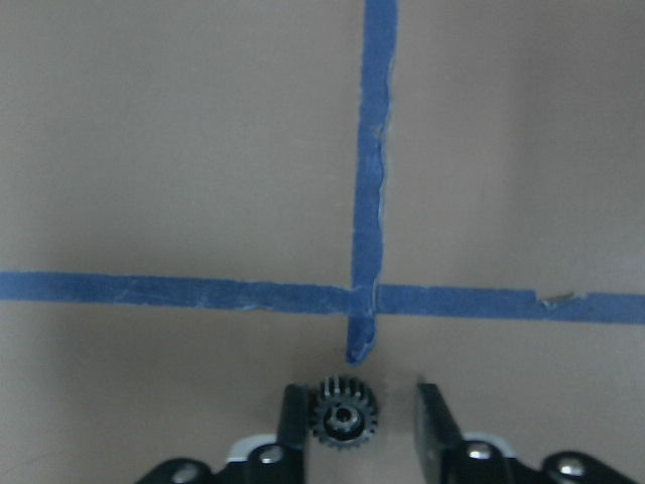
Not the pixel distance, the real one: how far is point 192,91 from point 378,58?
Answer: 5.7 cm
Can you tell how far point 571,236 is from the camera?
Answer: 14.8 cm
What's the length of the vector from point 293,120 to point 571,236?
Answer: 9.5 cm
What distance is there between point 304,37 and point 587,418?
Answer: 15.4 cm
